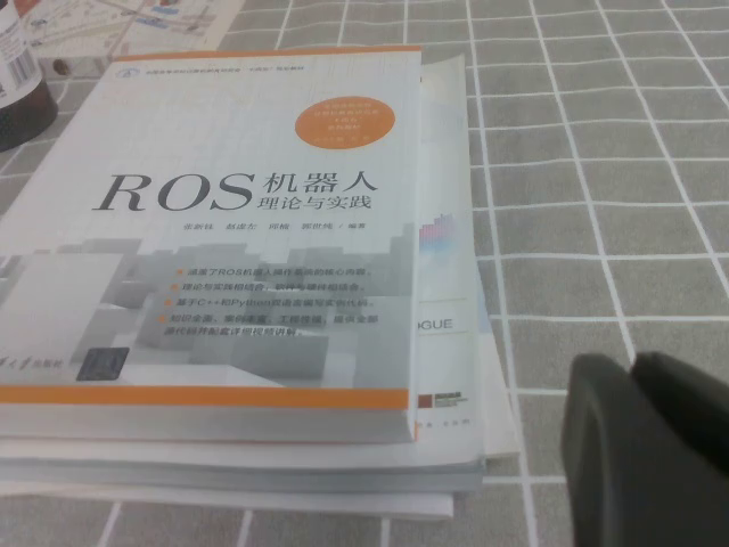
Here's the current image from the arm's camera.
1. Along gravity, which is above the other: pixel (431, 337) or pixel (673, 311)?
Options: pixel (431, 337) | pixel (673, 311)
pixel (431, 337)
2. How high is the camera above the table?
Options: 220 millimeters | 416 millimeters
220 millimeters
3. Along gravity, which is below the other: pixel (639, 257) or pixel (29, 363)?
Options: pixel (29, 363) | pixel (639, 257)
pixel (639, 257)
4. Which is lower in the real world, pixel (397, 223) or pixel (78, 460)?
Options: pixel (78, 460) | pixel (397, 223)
pixel (78, 460)
